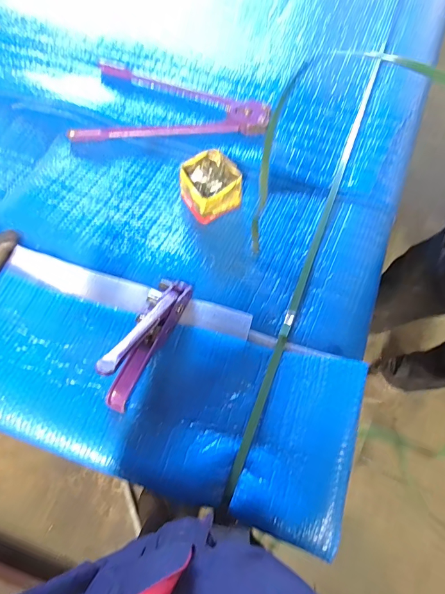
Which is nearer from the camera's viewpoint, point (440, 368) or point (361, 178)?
point (361, 178)

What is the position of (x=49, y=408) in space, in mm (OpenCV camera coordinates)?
(-290, 187, 621)

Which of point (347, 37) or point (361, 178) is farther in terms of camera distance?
point (347, 37)

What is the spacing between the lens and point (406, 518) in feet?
3.695

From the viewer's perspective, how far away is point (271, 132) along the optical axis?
65.6 cm

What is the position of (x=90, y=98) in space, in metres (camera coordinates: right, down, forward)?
(-0.326, -0.489, 0.913)

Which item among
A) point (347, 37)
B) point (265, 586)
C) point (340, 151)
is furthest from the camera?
point (347, 37)

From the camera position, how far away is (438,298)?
85.4cm

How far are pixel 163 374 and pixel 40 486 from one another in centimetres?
90.2

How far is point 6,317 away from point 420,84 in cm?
111.1

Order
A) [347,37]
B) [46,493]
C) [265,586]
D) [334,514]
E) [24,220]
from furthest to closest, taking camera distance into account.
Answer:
[46,493], [347,37], [24,220], [334,514], [265,586]

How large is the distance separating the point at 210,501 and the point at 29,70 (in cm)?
109.5

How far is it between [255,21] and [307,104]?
343 millimetres

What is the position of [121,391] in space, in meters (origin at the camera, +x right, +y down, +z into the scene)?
(-0.168, 0.157, 0.615)

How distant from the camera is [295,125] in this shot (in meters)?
0.922

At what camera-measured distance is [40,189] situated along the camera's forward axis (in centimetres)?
82.2

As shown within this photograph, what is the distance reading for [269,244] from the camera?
793 mm

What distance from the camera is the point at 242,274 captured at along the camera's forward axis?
0.759 m

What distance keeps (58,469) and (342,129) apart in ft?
4.429

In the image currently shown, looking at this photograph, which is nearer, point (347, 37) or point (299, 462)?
point (299, 462)

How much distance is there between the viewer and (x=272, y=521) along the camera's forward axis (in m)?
0.575

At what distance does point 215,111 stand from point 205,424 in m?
0.739

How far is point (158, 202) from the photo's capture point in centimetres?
83.8
